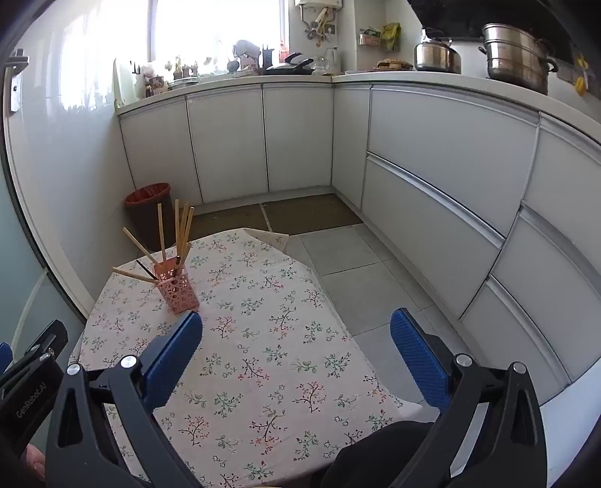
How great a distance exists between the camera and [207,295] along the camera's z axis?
1.670 ft

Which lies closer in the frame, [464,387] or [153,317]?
[464,387]

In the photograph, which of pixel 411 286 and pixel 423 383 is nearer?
pixel 423 383

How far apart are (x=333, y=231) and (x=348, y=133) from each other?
1.749 feet

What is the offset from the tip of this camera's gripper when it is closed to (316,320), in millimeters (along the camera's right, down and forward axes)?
(37, 108, 322)

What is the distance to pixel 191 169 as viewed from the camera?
114.3cm

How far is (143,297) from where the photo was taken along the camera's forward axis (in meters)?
0.493

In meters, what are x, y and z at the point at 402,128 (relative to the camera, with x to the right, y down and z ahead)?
(0.382, -0.438, 0.693)

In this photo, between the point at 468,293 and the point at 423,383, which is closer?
the point at 423,383

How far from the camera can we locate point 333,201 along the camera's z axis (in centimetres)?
144.1

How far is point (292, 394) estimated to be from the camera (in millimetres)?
328

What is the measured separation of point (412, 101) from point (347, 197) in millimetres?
738

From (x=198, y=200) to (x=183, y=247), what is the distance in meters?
0.961

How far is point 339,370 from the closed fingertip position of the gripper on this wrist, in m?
0.301

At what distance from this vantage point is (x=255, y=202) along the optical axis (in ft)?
4.631

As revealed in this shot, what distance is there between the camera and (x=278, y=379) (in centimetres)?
35.2

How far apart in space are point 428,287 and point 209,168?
123.0 cm

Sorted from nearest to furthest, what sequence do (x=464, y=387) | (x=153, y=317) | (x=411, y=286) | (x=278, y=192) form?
(x=464, y=387), (x=153, y=317), (x=411, y=286), (x=278, y=192)

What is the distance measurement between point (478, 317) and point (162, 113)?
1.592 metres

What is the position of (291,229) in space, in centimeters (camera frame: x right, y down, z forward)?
(-3.2, -10.0, 120.5)

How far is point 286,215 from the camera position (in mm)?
1320

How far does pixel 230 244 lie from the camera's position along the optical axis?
25.66 inches

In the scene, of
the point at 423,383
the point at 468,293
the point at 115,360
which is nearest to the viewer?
the point at 423,383

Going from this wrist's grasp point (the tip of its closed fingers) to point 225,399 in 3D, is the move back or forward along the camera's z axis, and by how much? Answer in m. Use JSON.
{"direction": "forward", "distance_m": 0.187}

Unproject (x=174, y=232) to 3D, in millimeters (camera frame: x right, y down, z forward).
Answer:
(-643, -87, 1085)

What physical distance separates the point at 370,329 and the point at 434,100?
2.537ft

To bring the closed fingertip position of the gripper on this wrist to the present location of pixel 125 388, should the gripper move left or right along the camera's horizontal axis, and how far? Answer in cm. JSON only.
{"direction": "left", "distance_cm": 5.8}
